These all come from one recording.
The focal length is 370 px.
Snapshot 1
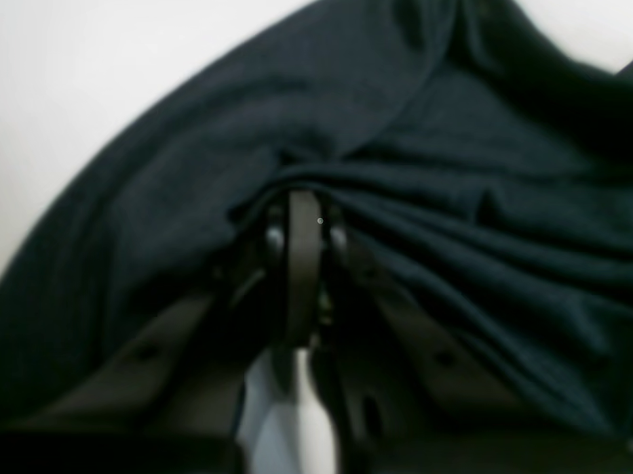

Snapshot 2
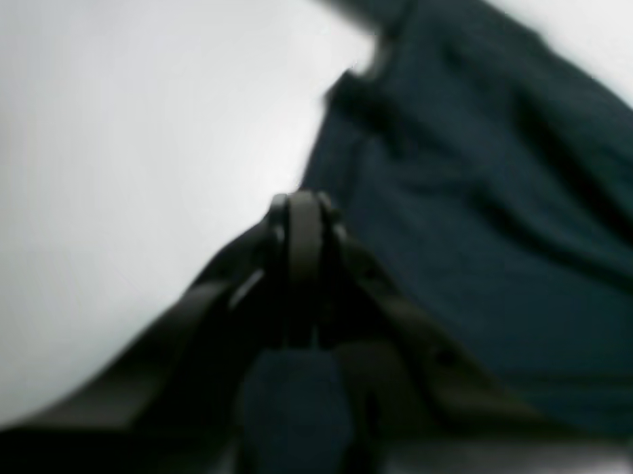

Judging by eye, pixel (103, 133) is 15 cm from the camera.
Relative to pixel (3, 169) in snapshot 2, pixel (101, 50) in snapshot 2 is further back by 2 cm.
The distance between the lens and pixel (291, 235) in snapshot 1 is 10 cm.
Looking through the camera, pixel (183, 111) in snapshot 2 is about 17 cm away.
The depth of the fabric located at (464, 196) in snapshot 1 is 15 cm.
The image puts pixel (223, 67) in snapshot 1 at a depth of 13 cm.
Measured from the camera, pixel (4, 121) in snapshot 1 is 11 cm away.
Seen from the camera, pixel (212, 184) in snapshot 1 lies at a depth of 12 cm.
